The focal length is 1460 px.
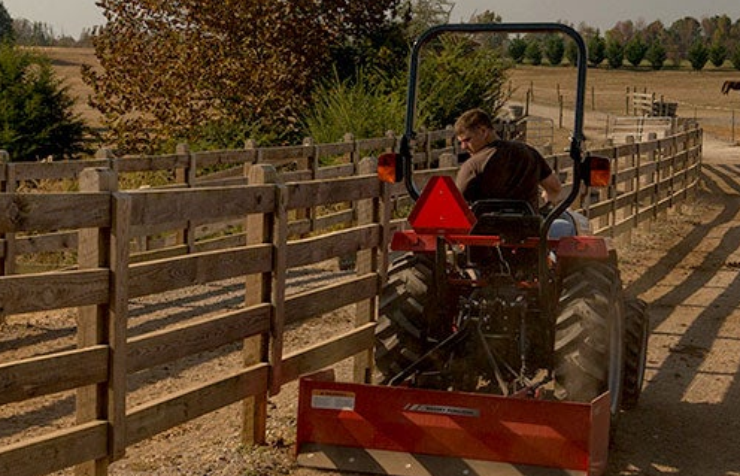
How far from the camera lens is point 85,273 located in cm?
601

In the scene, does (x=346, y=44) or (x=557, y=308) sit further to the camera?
(x=346, y=44)

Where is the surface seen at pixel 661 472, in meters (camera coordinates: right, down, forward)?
(1.52, 1.22, 7.58)

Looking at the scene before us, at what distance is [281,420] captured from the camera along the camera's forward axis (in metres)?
8.54

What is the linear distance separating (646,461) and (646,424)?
35.7 inches

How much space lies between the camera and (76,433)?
6.07 metres

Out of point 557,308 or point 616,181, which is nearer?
point 557,308

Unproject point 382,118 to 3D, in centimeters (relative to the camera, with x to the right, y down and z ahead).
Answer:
(21, -200, 2455)

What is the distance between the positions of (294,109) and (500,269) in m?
22.2

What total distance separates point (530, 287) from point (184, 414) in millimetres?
2040

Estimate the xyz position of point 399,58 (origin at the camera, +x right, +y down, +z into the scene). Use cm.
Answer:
(63, -386, 3160)

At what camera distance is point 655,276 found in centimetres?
1604

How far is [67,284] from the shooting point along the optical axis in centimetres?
590

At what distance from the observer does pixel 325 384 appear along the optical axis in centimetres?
743

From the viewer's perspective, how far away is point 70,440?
19.7ft

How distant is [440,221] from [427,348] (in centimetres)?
76

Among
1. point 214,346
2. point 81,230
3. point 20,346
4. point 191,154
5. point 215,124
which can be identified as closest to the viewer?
point 81,230

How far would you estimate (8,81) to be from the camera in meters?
25.5

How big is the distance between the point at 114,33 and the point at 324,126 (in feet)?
27.3

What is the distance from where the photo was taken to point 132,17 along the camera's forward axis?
31.9 metres

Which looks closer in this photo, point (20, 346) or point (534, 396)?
point (534, 396)

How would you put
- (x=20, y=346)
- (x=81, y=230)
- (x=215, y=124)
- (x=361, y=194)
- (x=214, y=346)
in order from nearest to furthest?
(x=81, y=230) → (x=214, y=346) → (x=361, y=194) → (x=20, y=346) → (x=215, y=124)

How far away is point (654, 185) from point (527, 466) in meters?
13.9
